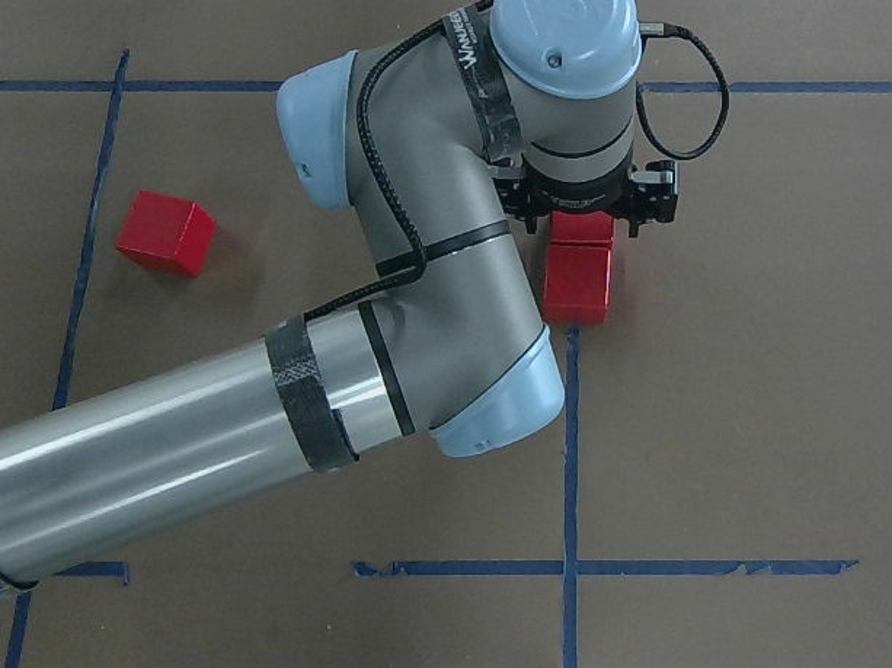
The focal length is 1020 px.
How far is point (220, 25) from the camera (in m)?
0.918
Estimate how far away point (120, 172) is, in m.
0.861
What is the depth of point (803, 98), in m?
0.898
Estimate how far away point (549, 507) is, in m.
0.768
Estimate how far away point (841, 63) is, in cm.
90.4
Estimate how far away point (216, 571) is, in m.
0.754
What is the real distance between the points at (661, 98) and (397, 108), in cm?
43.1
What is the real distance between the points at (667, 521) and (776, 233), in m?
0.252
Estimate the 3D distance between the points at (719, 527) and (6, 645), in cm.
52.4
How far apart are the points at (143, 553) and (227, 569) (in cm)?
6.5
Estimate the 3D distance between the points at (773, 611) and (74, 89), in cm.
72.7
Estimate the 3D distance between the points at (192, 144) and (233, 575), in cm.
35.5
